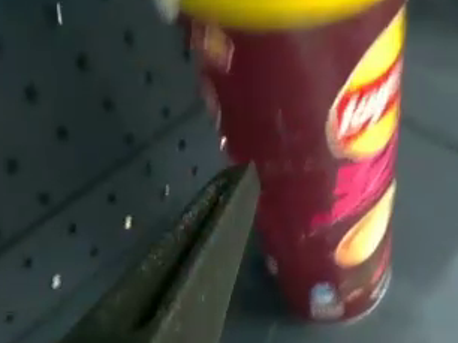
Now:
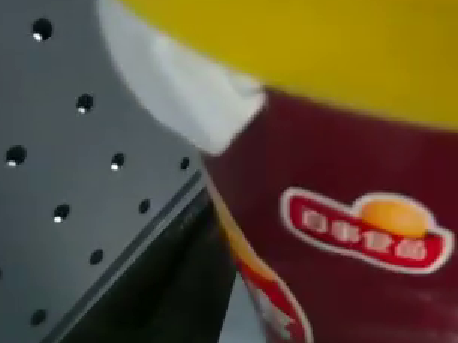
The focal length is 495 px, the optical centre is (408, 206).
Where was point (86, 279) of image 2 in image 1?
[158, 124]
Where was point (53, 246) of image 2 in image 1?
[142, 97]
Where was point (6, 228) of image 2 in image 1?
[119, 78]
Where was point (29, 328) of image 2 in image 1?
[122, 143]
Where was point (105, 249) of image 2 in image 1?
[172, 109]
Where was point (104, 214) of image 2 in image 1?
[174, 86]
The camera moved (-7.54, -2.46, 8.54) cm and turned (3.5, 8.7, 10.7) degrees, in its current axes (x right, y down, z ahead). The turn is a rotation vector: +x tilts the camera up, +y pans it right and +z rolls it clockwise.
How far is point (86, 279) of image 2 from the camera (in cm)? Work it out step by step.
Same point in image 1: (158, 124)
Lens distortion: small
Corrected for the turn = (158, 124) rotated by (-3.5, -8.7, -10.7) degrees = (48, 208)
Disparity in y = 208 - 279 = -71 px
Pixels from centre = 208 - 206 = 2 px
Depth = (focal length × move down - pixels from centre × move ahead) / disparity = (495 × (-2.46) - 2 × 8.54) / (-71) = (-1217.7 - 17.08) / (-71) = -1234.78 / (-71) = 17.4 cm
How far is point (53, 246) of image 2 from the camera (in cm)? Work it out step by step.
Same point in image 1: (142, 97)
Lens distortion: small
Corrected for the turn = (142, 97) rotated by (-3.5, -8.7, -10.7) degrees = (24, 182)
Disparity in y = 182 - 246 = -64 px
Pixels from centre = 182 - 206 = -24 px
Depth = (focal length × move down - pixels from centre × move ahead) / disparity = (495 × (-2.46) - (-24) × 8.54) / (-64) = (-1217.7 - (-204.96)) / (-64) = -1012.74 / (-64) = 15.8 cm
